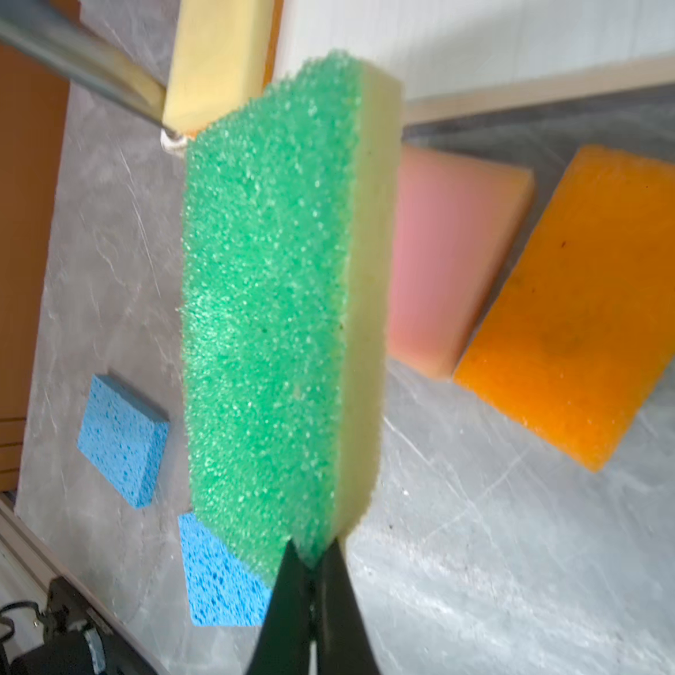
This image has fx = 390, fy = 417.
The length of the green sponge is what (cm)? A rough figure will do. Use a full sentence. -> The longest visible dimension of the green sponge is 12 cm.
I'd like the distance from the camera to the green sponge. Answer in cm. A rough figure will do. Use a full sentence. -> The green sponge has a depth from the camera of 10 cm.
